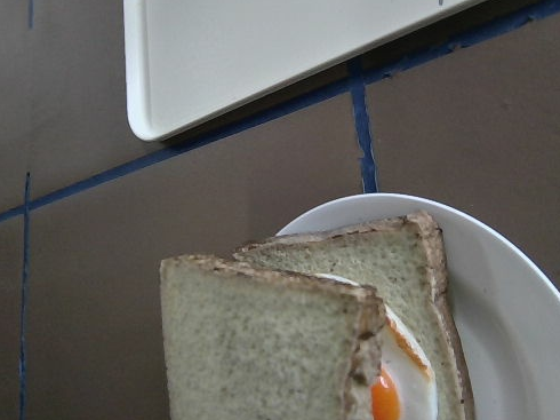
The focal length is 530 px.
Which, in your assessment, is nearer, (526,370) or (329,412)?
(329,412)

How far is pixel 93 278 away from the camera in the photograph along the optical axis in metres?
0.447

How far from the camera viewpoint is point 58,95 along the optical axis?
52.0cm

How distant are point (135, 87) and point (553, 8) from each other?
1.008 feet

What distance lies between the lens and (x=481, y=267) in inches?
8.94

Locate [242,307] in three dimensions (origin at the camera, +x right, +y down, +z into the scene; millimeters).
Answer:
(-12, 31, 171)

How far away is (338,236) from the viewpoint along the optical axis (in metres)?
0.248

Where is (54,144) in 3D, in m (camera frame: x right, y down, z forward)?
(-0.218, -0.063, 0.513)

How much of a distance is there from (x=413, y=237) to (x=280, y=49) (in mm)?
174

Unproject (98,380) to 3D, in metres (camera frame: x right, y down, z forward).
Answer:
(-0.142, 0.134, 0.426)

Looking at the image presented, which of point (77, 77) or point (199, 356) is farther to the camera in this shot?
point (77, 77)

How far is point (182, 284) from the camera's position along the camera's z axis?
19.1 centimetres

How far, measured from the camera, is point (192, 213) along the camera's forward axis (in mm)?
381

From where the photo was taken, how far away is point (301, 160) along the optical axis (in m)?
0.324

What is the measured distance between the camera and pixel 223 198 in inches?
14.27

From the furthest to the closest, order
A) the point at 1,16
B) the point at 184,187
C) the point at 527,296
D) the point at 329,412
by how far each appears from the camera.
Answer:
1. the point at 1,16
2. the point at 184,187
3. the point at 527,296
4. the point at 329,412

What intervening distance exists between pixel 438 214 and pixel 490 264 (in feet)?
0.100

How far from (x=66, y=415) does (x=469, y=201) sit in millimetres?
371

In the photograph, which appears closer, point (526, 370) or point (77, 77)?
point (526, 370)

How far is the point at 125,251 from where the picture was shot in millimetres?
424

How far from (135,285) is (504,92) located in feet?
0.965

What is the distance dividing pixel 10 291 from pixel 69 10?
11.23 inches

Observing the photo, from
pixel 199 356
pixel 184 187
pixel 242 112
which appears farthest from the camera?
pixel 184 187
